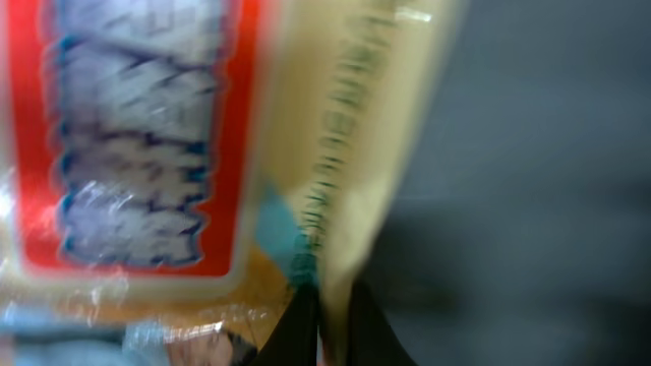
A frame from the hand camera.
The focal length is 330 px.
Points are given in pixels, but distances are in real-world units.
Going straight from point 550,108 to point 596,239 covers 5 cm.
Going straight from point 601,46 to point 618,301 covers 10 cm.
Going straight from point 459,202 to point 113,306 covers 12 cm.
